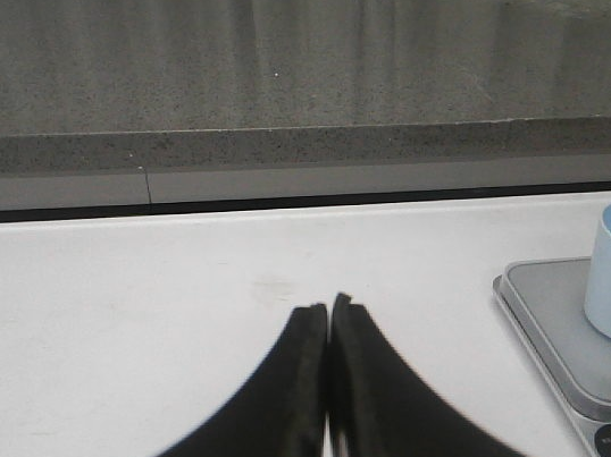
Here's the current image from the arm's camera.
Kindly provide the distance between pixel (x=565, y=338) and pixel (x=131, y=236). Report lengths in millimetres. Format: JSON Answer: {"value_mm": 400}
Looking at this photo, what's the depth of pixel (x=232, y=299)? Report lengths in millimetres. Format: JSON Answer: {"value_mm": 484}
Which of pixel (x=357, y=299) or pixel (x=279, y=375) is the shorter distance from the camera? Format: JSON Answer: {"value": "pixel (x=279, y=375)"}
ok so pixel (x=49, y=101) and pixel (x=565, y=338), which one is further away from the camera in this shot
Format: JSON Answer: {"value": "pixel (x=49, y=101)"}
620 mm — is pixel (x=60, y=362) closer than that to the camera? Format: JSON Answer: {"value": true}
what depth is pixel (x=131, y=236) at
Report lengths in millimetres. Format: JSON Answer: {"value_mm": 561}
